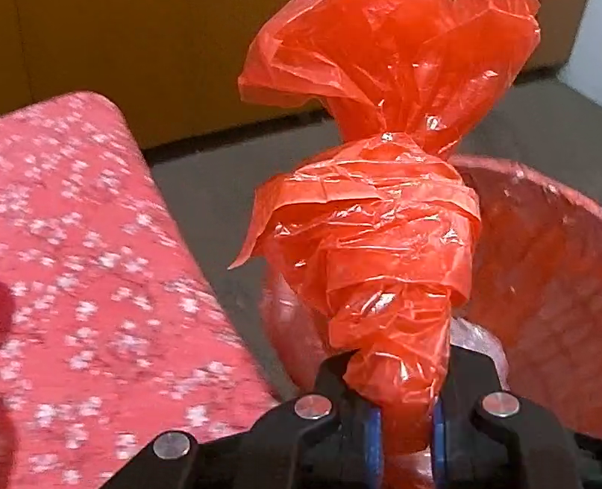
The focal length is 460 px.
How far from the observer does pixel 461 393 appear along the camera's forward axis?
0.267 ft

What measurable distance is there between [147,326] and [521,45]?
220mm

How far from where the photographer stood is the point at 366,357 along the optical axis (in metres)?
0.09

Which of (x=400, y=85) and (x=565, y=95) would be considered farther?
(x=565, y=95)

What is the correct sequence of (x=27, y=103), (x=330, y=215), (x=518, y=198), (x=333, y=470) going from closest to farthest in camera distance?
(x=333, y=470) → (x=330, y=215) → (x=518, y=198) → (x=27, y=103)

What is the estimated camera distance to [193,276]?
27.4cm

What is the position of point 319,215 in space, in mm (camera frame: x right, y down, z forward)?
(4, -6, 100)

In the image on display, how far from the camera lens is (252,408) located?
209 millimetres

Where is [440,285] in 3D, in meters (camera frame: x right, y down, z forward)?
(0.028, 0.009, 0.089)

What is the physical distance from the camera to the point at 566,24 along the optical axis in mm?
1408

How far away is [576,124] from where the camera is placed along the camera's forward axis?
4.513 ft

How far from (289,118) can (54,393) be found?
1.18 metres

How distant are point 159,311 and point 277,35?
182mm

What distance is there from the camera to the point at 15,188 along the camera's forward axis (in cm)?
31.3

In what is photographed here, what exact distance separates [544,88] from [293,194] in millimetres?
1845

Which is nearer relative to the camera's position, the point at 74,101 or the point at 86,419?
the point at 86,419

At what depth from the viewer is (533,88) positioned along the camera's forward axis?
1.55m

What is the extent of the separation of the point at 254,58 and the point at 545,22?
1702 millimetres

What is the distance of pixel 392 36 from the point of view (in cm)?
10.2

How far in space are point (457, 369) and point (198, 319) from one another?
181 millimetres

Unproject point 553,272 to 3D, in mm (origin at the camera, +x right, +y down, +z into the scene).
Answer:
(219, 28, 361)

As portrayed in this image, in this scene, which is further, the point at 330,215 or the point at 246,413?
the point at 246,413

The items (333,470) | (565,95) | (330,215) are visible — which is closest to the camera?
(333,470)
